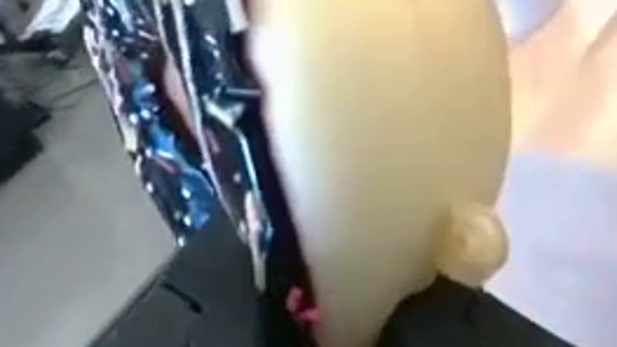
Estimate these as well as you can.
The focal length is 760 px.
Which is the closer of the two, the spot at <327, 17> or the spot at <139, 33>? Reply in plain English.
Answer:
From the camera's viewpoint, the closer of the spot at <327, 17> and the spot at <139, 33> is the spot at <327, 17>.
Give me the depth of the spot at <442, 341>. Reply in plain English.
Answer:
The distance from the camera to the spot at <442, 341> is 2.7 inches.
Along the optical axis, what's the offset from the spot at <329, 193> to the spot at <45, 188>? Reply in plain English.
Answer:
Seen from the camera, the spot at <45, 188> lies further off than the spot at <329, 193> by about 104.7 inches.
